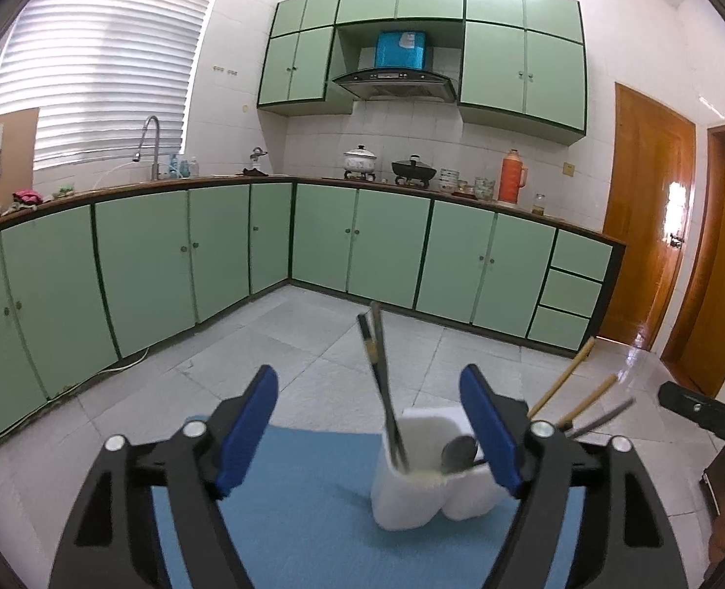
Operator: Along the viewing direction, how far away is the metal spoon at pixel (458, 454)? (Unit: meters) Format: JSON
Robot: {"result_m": 0.214}
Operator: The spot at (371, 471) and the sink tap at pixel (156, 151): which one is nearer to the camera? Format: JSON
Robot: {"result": "spot at (371, 471)"}
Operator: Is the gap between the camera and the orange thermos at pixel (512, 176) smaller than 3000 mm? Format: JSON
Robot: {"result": true}
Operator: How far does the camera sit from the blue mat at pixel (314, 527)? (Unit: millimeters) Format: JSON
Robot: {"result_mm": 237}
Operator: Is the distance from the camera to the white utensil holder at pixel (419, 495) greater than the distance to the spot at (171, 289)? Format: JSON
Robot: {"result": false}
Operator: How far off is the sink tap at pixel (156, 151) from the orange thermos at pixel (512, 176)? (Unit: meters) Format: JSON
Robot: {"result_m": 1.992}
